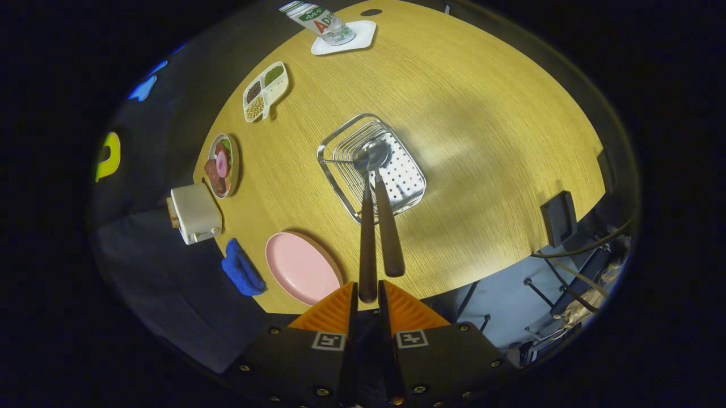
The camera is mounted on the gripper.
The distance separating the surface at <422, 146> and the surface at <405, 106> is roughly 8 cm.
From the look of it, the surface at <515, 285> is 80 cm from the camera.
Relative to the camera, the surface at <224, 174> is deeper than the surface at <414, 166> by 15 cm.
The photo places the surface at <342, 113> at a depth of 27 cm.
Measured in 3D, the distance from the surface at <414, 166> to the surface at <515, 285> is 119 cm.
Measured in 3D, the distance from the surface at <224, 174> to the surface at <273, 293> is 45 cm.
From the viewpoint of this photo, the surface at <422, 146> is 24 cm away.
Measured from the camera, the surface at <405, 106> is 23 cm away.
